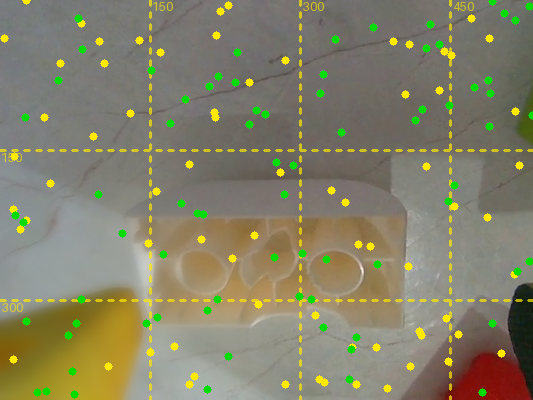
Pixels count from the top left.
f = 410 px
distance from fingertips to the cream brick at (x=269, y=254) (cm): 1.9
